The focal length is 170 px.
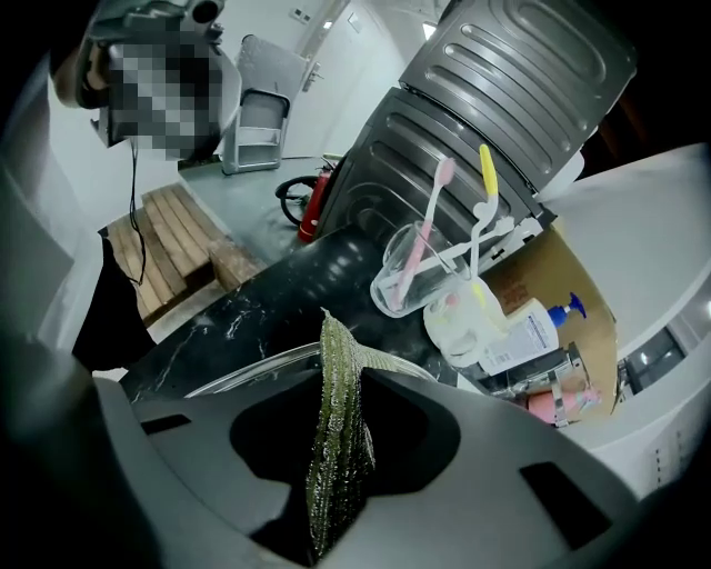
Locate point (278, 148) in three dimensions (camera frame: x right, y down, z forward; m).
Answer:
(-0.720, -1.315, 1.268)

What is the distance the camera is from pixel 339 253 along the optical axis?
23.0cm

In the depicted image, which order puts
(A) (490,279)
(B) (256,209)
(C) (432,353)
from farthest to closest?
(B) (256,209) > (A) (490,279) > (C) (432,353)

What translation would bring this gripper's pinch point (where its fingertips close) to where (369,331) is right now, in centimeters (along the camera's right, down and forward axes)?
(2.5, -0.1, 7.6)

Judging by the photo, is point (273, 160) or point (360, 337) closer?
point (360, 337)

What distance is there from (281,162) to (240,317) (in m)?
2.141

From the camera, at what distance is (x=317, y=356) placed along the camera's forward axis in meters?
0.132

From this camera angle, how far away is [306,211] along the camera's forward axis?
3.079 ft

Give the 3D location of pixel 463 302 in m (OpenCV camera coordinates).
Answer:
(0.131, 0.021, 0.177)

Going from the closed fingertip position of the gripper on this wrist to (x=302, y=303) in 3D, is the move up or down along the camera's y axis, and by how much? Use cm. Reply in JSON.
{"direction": "up", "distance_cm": 3.4}

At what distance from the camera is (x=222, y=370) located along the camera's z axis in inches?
3.78

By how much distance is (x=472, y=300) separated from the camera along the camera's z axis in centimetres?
16.9

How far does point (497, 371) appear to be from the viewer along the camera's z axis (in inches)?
9.18

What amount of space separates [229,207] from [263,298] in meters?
1.243

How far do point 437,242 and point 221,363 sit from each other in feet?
0.795

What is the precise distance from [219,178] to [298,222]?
2.846 ft

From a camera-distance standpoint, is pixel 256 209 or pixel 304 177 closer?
pixel 304 177

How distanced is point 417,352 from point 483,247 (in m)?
0.423

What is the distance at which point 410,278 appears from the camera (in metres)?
0.190

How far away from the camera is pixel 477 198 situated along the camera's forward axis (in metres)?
0.358

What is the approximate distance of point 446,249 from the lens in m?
0.186

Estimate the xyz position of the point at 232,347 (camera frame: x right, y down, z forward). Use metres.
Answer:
(-0.093, 0.048, 0.108)

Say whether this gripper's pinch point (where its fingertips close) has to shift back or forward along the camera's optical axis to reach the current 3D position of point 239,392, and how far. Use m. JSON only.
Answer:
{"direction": "back", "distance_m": 0.047}

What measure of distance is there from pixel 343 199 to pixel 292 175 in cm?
143.0

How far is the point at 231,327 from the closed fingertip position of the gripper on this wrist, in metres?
0.093

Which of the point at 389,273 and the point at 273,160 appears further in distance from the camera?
the point at 273,160

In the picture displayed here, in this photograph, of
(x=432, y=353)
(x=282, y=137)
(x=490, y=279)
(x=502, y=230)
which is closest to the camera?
(x=502, y=230)
